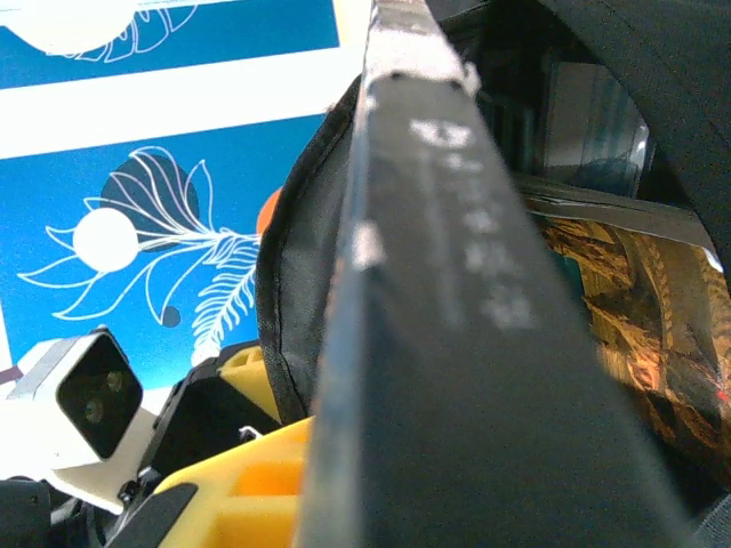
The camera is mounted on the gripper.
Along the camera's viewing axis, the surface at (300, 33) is 29.6 inches out.
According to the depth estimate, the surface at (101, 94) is 28.5 inches from the camera.
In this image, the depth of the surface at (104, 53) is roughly 28.5 inches.
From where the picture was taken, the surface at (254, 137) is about 29.4 inches away.
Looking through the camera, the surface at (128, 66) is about 28.6 inches away.
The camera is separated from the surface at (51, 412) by 6.8 inches.
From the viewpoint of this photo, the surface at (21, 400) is 6.7 inches away.
